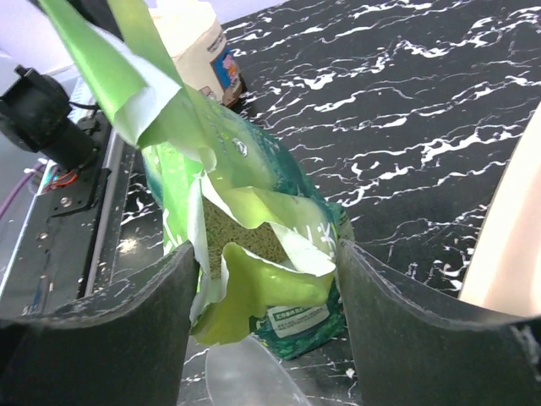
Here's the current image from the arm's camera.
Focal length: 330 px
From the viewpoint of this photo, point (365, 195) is 13.7 in away.
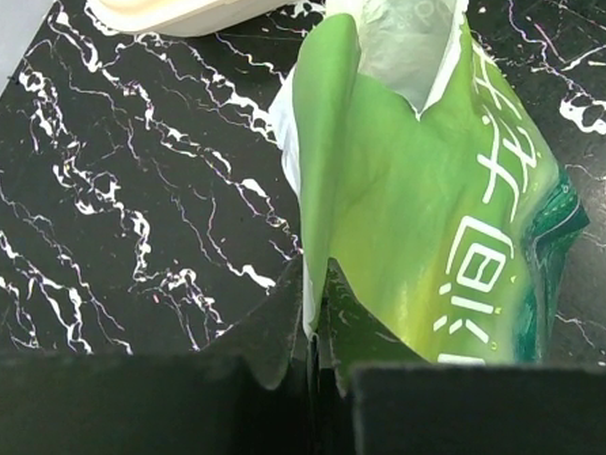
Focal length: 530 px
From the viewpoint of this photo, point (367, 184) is 6.2 in away.
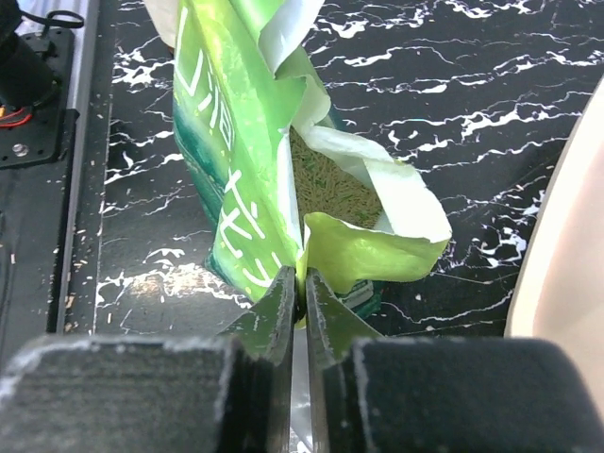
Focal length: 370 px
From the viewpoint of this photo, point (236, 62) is 5.5 in away.
